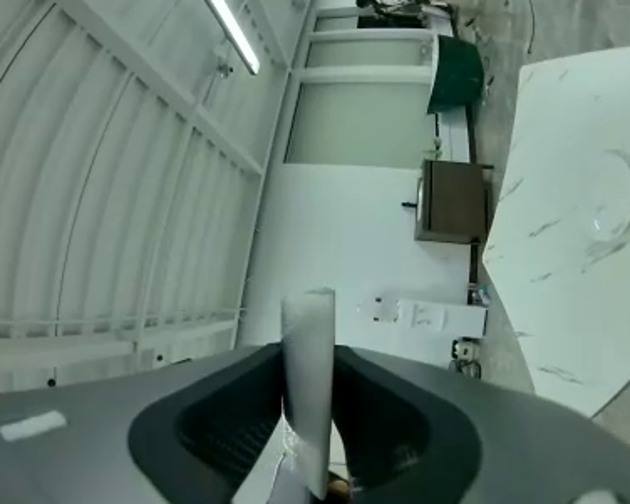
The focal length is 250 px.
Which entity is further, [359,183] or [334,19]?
[334,19]

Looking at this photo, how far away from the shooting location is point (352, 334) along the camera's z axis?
2982mm

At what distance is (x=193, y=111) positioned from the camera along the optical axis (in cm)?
190.6

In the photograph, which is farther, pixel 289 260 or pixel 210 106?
pixel 289 260

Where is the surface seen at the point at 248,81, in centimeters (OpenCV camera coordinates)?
(-90.2, -228.3, 289.2)

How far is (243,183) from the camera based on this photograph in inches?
129.55

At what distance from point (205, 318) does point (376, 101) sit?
3978 mm

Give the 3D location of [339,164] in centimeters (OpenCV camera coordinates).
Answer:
(35.4, -126.3, 351.1)

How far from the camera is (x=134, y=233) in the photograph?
1.79 meters

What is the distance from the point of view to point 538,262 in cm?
54.1

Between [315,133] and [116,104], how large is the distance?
9.425 ft

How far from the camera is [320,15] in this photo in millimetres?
3882

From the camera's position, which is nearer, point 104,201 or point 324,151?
point 104,201

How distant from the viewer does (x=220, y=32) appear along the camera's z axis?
83.75 inches

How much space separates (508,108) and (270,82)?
332.9cm

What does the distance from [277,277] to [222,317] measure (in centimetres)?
86.9

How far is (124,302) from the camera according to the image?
1771mm
